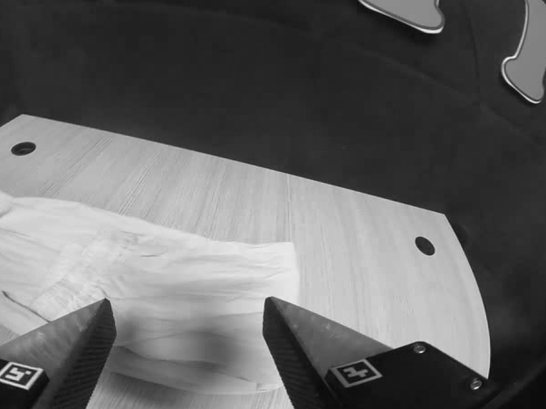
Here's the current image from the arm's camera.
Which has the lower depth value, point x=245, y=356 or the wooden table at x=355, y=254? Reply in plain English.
The nearer to the camera, of point x=245, y=356 and the wooden table at x=355, y=254, is point x=245, y=356.
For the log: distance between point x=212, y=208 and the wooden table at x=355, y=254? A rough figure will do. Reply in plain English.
The segment joining point x=212, y=208 and the wooden table at x=355, y=254 has a length of 265 millimetres.
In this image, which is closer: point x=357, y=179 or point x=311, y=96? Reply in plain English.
Of the two, point x=357, y=179 and point x=311, y=96, the one nearest the camera is point x=311, y=96.
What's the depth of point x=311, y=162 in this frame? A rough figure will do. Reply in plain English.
The z-distance from the camera to point x=311, y=162 is 583 millimetres.
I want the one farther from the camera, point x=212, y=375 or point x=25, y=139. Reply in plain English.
As for point x=212, y=375 and point x=25, y=139, the farther away is point x=25, y=139.
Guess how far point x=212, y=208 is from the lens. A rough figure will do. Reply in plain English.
The distance from the camera to point x=212, y=208 is 486 millimetres.
